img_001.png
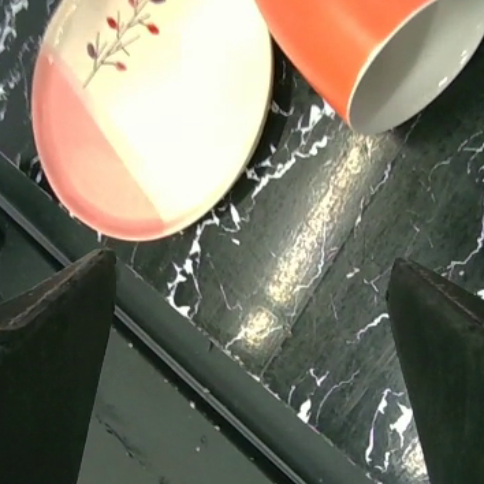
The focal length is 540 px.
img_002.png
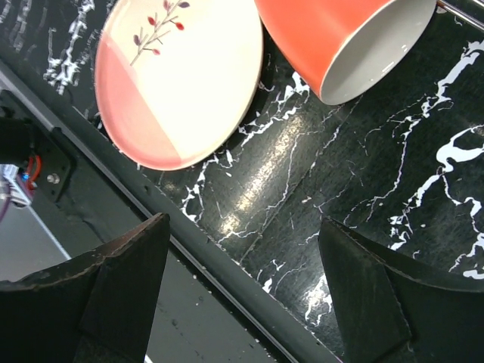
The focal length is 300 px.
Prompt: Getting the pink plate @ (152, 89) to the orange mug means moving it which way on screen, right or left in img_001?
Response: right

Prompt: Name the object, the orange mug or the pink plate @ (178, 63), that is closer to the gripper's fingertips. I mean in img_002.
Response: orange mug

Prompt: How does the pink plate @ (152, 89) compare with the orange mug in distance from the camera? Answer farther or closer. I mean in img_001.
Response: farther

